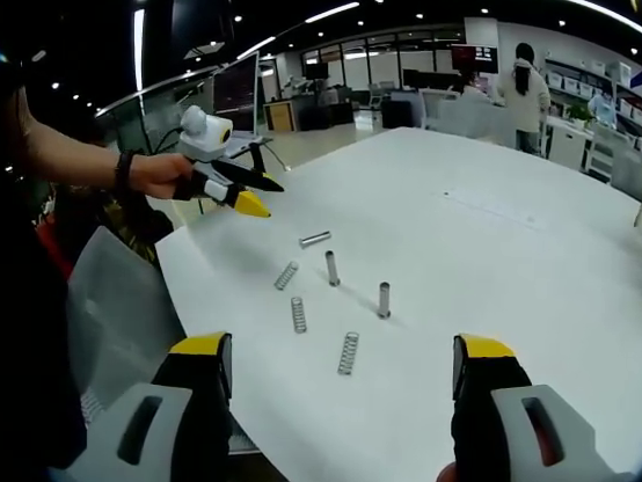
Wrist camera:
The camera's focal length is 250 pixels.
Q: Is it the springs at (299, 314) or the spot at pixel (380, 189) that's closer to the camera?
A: the springs at (299, 314)
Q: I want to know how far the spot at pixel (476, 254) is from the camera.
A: 35.1 centimetres
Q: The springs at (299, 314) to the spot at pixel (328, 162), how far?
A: 59.8 centimetres
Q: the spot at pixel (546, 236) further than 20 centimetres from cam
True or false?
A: true
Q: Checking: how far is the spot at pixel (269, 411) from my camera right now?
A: 21.8 centimetres
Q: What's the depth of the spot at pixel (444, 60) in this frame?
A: 374.9 centimetres
